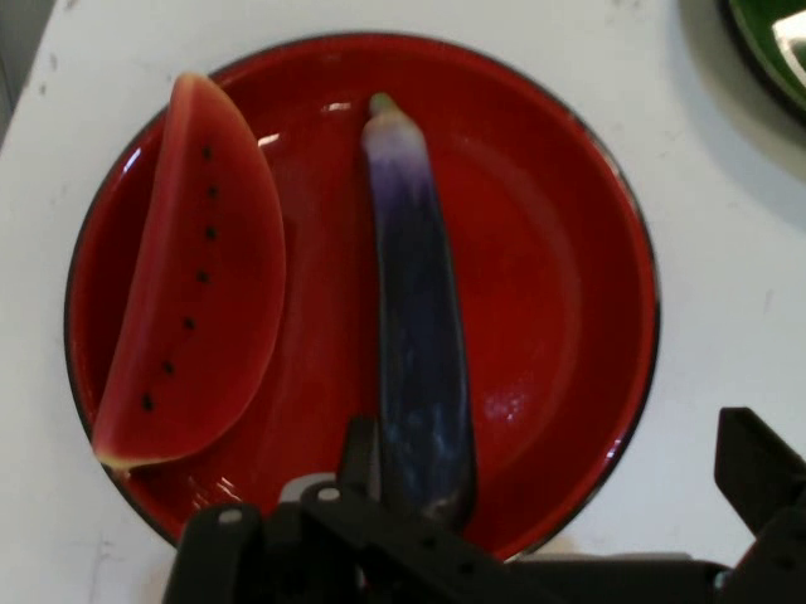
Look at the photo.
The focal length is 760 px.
What is the real-world size of the watermelon slice at its longest (meters)?
0.140 m
